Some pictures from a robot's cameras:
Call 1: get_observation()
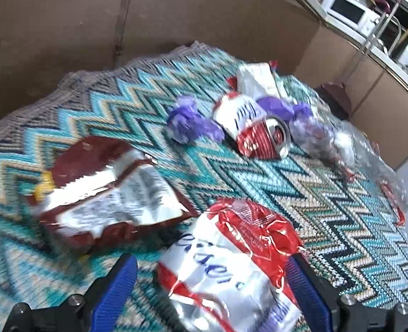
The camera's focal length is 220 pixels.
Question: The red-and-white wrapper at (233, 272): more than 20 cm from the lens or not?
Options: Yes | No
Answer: No

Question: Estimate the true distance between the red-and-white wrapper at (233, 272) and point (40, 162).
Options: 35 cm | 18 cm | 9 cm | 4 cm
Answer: 18 cm

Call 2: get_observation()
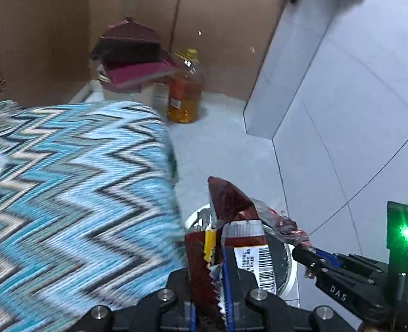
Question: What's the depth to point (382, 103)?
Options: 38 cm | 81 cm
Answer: 38 cm

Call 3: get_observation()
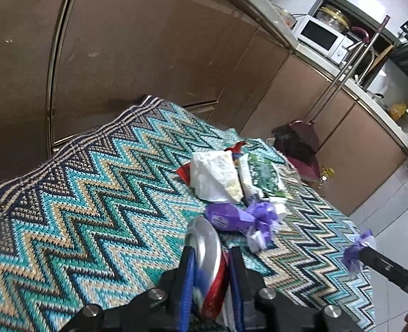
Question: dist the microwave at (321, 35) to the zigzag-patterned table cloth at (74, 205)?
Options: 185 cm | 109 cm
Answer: 185 cm

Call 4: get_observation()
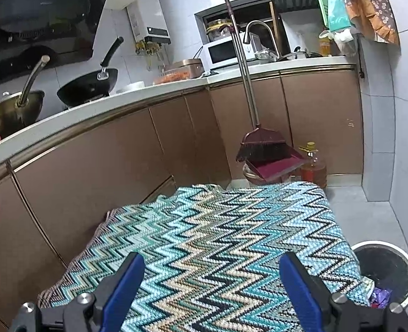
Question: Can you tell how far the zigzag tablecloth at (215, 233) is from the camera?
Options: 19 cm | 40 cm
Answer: 40 cm

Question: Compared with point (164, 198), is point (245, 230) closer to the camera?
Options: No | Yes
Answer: Yes

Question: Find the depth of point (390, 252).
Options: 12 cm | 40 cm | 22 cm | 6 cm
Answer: 40 cm

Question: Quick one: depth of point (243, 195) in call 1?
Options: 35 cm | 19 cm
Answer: 19 cm

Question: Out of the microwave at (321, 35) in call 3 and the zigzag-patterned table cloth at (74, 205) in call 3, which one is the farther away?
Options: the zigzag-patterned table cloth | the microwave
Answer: the microwave

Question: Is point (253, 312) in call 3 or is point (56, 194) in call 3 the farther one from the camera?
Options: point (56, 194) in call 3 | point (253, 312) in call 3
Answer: point (56, 194) in call 3

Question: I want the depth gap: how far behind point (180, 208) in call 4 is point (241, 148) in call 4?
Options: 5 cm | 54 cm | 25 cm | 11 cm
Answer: 54 cm

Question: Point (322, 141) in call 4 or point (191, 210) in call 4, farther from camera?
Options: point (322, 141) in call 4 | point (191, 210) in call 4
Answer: point (322, 141) in call 4

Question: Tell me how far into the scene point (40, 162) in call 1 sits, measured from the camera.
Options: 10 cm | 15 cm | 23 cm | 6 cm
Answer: 15 cm

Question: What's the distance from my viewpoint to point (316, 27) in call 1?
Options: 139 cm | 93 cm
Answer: 93 cm

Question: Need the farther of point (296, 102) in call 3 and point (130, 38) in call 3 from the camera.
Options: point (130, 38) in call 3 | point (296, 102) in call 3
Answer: point (296, 102) in call 3

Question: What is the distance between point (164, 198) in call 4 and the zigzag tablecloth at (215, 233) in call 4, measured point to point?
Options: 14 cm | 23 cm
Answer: 23 cm

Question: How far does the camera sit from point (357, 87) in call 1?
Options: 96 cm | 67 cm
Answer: 96 cm

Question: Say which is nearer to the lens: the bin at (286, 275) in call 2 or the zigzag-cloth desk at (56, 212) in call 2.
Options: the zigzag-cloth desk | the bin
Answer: the zigzag-cloth desk

